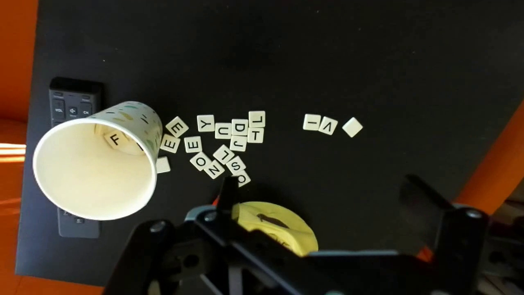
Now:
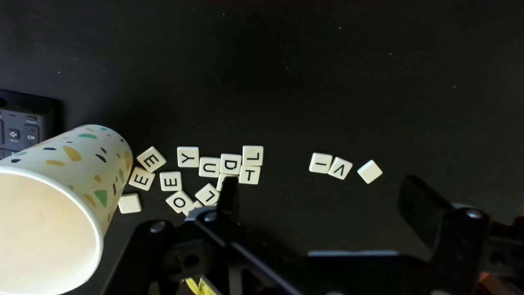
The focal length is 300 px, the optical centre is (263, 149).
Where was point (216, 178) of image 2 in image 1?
[229, 140]
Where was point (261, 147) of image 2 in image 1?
[263, 112]
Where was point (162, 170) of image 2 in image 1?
[185, 135]
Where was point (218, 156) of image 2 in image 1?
[230, 121]
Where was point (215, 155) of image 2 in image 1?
[227, 120]
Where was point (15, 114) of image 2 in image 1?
[73, 95]
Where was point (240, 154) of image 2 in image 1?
[246, 118]
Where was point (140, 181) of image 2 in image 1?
[169, 145]
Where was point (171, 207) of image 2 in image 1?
[194, 166]
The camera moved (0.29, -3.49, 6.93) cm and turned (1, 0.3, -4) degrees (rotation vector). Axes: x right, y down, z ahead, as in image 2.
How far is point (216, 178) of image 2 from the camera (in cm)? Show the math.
Match in image 1: (229, 140)
Lens distortion: small
Corrected for the turn = (229, 140) rotated by (-1, -0.3, 4) degrees = (228, 143)
Parallax in y = 143 - 178 = -35 px
Pixels from centre = 143 - 149 = -6 px
Depth = (focal length * move down - pixels from centre * move ahead) / parallax = (300 * (-3.49) - (-6) * 6.93) / (-35) = (-1047 - (-41.58)) / (-35) = -1005.42 / (-35) = 28.7 cm
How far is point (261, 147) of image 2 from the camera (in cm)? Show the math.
Match in image 1: (263, 112)
Lens distortion: small
Corrected for the turn = (263, 112) rotated by (-1, -0.3, 4) degrees = (264, 117)
Parallax in y = 117 - 147 = -30 px
Pixels from centre = 117 - 149 = -32 px
Depth = (focal length * move down - pixels from centre * move ahead) / parallax = (300 * (-3.49) - (-32) * 6.93) / (-30) = (-1047 - (-221.76)) / (-30) = -825.24 / (-30) = 27.5 cm
